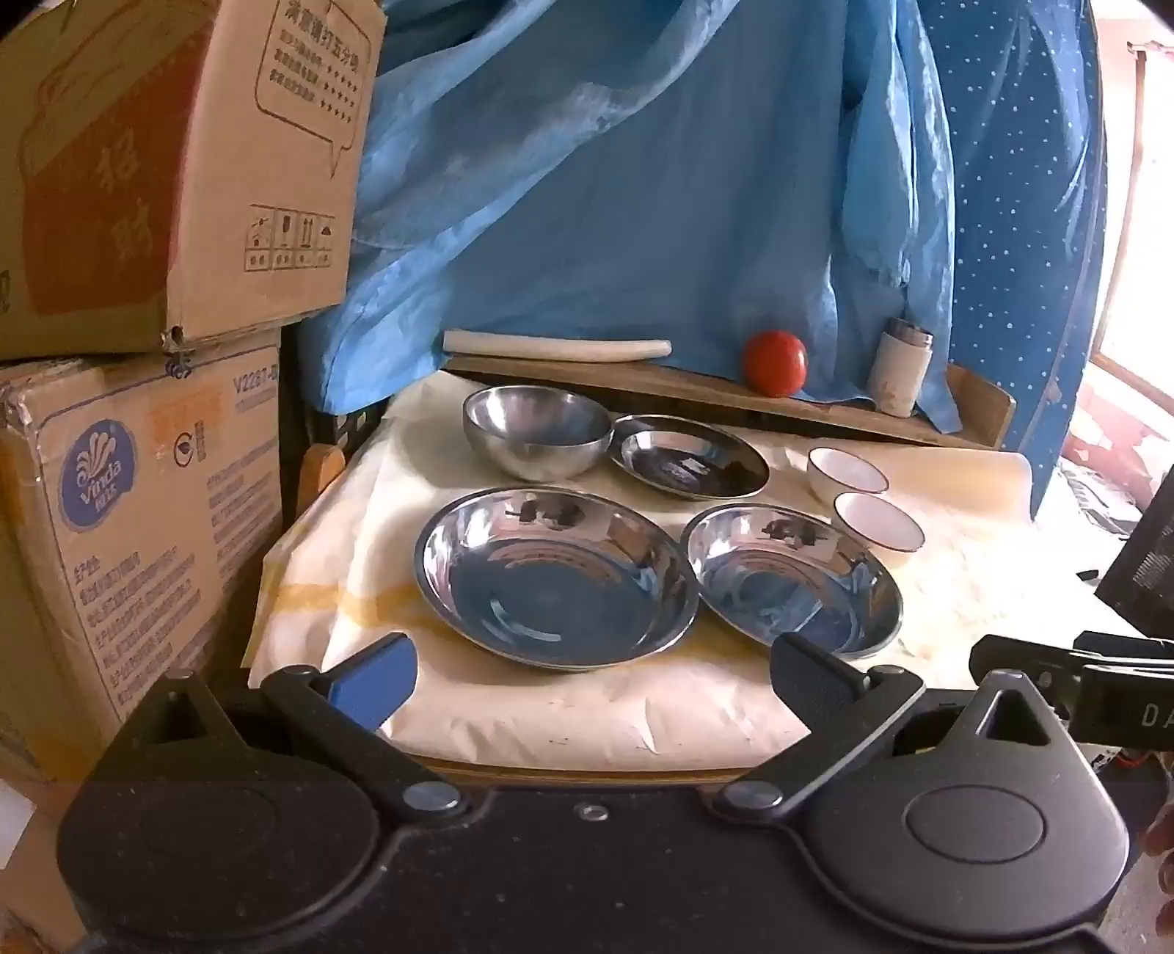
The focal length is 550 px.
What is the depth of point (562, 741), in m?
0.23
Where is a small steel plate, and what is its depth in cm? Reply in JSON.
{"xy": [687, 459], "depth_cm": 53.3}
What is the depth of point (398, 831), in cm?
5.1
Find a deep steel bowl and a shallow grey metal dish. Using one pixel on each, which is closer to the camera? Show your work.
Deep steel bowl: pixel (536, 412), depth ≈ 50.1 cm
Shallow grey metal dish: pixel (552, 577), depth ≈ 34.1 cm
Depths: 34.1 < 50.1
Closer: shallow grey metal dish
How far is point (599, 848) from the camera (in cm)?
5.1
